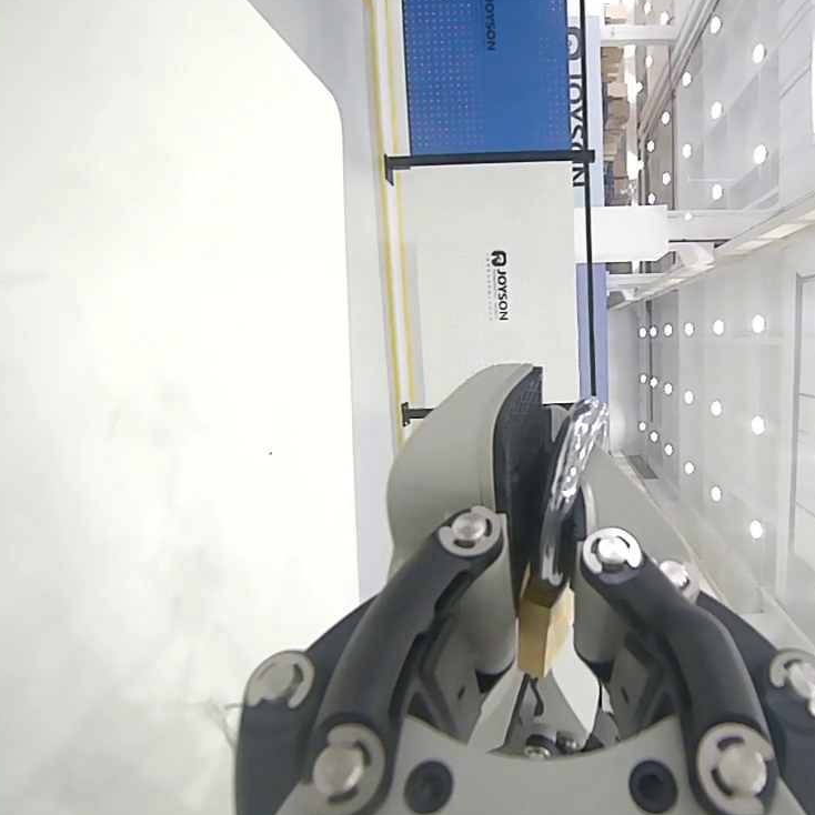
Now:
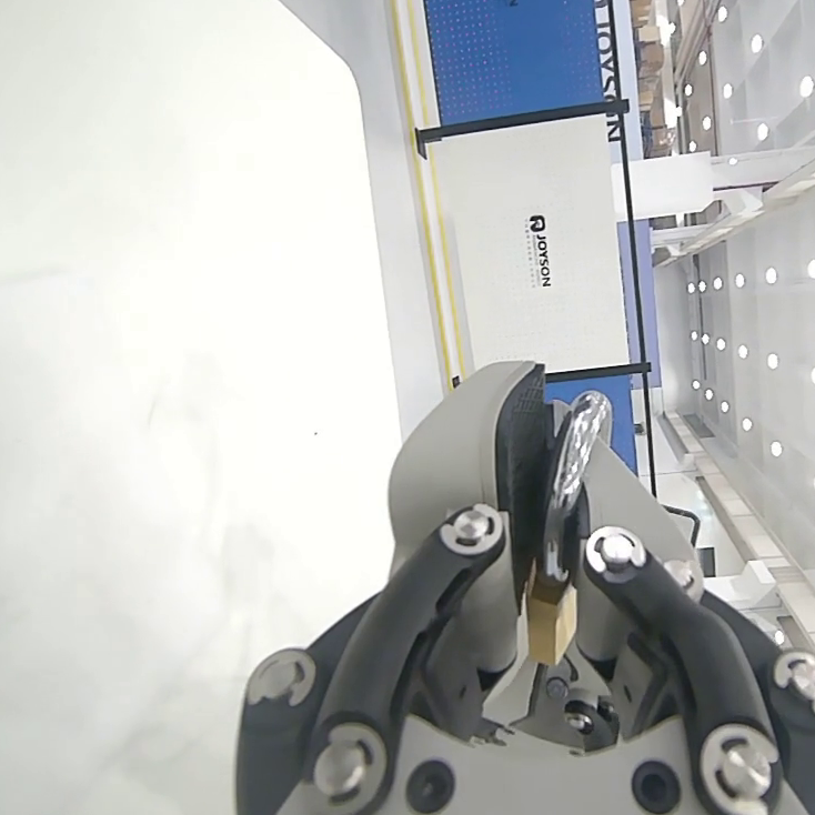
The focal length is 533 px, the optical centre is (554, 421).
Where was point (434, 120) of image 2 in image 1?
[404, 149]
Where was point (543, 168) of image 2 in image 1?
[509, 206]
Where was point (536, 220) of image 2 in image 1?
[498, 255]
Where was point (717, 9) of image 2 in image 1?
[682, 74]
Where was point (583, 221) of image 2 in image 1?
[543, 259]
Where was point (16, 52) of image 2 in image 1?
[25, 62]
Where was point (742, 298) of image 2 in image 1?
[690, 346]
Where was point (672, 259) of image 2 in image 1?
[626, 303]
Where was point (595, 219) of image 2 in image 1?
[555, 258]
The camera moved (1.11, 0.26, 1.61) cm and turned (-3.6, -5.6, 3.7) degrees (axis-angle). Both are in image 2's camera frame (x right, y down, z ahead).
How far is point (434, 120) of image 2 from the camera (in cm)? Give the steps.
In image 1: (404, 149)
Lens distortion: small
With the camera's turn undone = (404, 149) rotated by (3.6, 5.6, -3.7) degrees = (436, 122)
Shift in x = 436 - 434 = 2 px, too small to triangulate
Depth by eye ≈ 293.0 cm
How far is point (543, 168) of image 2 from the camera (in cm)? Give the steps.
In image 1: (509, 206)
Lens distortion: small
With the camera's turn undone = (509, 206) rotated by (3.6, 5.6, -3.7) degrees = (545, 169)
Shift in x = 545 - 543 = 2 px, too small to triangulate
Depth by eye ≈ 295.0 cm
